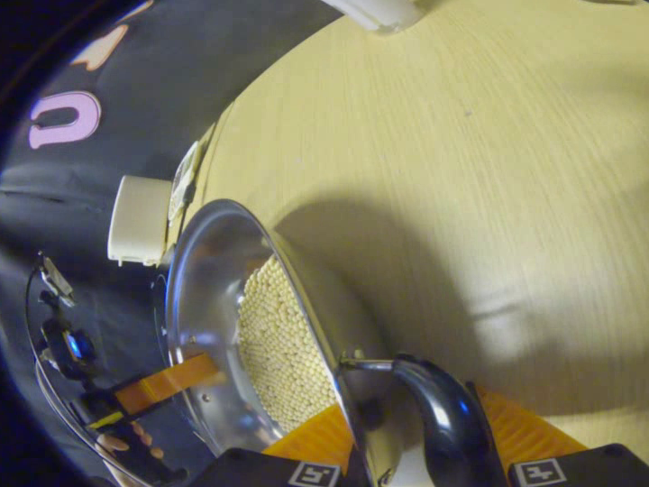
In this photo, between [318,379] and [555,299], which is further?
[318,379]

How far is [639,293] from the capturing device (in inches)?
2.65

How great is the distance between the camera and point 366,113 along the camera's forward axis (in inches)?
8.46

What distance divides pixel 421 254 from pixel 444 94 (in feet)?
0.424

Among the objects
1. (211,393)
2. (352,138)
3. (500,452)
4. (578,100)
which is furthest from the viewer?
(211,393)

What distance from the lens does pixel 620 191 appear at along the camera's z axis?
0.262ft

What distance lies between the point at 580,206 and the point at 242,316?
0.299 metres

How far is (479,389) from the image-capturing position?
108 mm

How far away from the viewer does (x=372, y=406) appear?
3.86 inches

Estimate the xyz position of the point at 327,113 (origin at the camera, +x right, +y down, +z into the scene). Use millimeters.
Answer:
(-7, -141, 254)

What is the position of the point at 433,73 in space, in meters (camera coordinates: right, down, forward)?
(0.067, -0.151, 0.174)

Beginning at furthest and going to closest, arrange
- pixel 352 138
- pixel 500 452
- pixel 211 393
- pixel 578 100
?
1. pixel 211 393
2. pixel 352 138
3. pixel 578 100
4. pixel 500 452

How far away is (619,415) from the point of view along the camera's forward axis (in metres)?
0.057

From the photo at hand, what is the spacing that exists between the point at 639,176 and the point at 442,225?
4.61 inches

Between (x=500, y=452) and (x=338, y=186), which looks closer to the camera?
(x=500, y=452)

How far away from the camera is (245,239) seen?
0.793ft

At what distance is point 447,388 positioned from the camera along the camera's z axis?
7.8cm

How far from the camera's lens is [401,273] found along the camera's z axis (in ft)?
0.549

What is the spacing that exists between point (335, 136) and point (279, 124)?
121mm

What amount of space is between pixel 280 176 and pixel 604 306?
28.9 centimetres

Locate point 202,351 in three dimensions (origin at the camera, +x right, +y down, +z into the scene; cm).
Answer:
(-14.9, 12.7, 28.7)

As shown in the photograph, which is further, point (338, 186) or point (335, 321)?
point (338, 186)

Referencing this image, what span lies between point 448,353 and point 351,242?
10.5 centimetres
